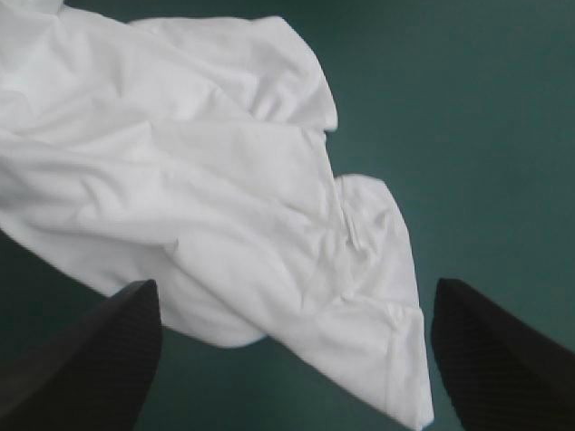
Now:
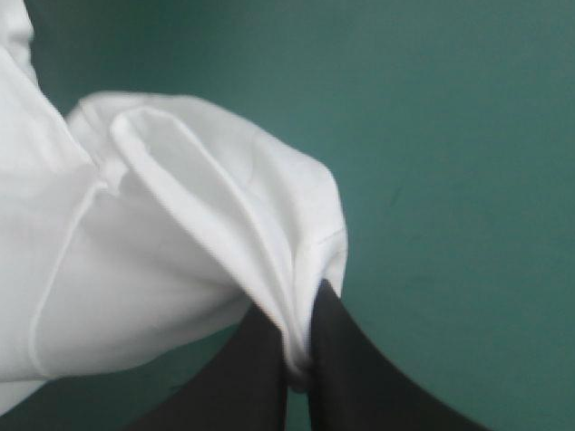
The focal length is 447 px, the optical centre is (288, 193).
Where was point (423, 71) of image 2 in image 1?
[563, 236]
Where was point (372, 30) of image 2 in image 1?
[540, 197]
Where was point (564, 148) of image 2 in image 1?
out of view
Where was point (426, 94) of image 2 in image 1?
[560, 252]
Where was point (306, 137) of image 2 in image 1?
[473, 250]
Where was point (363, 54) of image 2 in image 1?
[528, 211]
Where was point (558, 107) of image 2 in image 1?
out of view
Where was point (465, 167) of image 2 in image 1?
[568, 309]
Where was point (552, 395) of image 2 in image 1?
out of view
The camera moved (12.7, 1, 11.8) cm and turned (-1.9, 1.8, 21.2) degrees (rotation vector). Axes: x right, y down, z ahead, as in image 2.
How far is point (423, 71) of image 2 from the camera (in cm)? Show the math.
In image 1: (563, 236)
Lens distortion: small
With the camera's turn undone = (563, 236) rotated by (1.9, -1.8, -21.2) degrees = (539, 123)
Parallax in x = 539 - 423 = 116 px
Pixels from centre = 539 - 288 = 251 px
Depth = (focal length · move right - pixels from centre · move ahead) / parallax = (447 · 12.7 - 251 · 11.8) / 116 = (5676.9 - 2961.8) / 116 = 2715.1 / 116 = 23.4 cm
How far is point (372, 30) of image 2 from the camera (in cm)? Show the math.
In image 1: (540, 197)
Lens distortion: small
With the camera's turn undone = (540, 197) rotated by (1.9, -1.8, -21.2) degrees = (505, 95)
Parallax in x = 505 - 372 = 133 px
Pixels from centre = 505 - 288 = 217 px
Depth = (focal length · move right - pixels from centre · move ahead) / parallax = (447 · 12.7 - 217 · 11.8) / 133 = (5676.9 - 2560.6) / 133 = 3116.3 / 133 = 23.4 cm
